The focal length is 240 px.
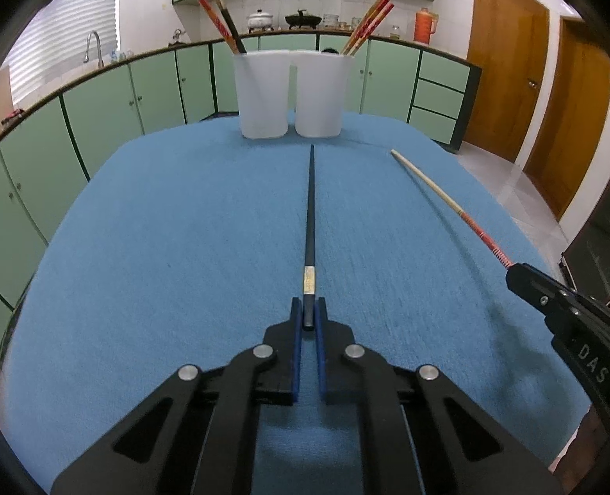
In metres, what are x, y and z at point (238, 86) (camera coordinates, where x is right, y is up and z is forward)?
(-0.085, 0.205, 0.247)

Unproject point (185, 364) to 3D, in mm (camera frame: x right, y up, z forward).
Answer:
(-68, -66, 112)

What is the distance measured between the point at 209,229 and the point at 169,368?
4.40 inches

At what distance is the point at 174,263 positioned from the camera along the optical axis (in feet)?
0.524

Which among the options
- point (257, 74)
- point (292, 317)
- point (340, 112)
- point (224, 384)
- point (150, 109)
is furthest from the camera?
point (150, 109)

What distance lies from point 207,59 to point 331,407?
233.6cm

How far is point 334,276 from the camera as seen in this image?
15.7cm

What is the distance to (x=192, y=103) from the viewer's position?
1.545 metres

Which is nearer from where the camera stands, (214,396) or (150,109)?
(214,396)

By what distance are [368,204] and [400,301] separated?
0.099m

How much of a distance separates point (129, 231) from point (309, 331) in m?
0.187

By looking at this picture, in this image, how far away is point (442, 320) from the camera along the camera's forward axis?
0.436ft

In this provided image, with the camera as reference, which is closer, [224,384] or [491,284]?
[224,384]

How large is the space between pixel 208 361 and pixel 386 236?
0.153 metres

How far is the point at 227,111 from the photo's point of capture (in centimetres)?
188.5

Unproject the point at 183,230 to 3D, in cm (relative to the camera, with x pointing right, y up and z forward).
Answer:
(-10.2, 1.4, 18.3)

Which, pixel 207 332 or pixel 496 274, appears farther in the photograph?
pixel 496 274

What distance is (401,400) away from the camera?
0.209 ft

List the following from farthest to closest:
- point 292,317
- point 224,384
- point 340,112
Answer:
point 340,112
point 292,317
point 224,384

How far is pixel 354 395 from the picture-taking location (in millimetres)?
64

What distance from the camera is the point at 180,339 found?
12.2 centimetres

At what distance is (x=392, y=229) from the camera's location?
0.189 meters
